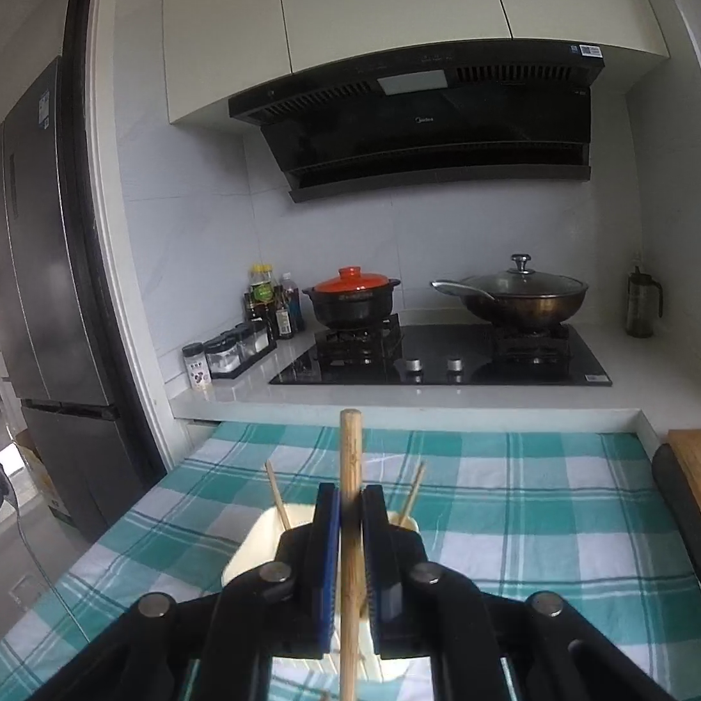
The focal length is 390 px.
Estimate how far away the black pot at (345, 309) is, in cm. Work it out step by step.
Actual span ≈ 20.1 cm
Edge pixels: (313, 311), (392, 302)
Apparent span = √((392 − 313)² + (311 − 302)²) = 80 px
Depth = focal length × actual span / apparent span = 390 × 20.1 / 80 = 98.0 cm
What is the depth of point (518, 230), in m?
1.016
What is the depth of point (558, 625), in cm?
6.0
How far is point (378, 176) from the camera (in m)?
0.997
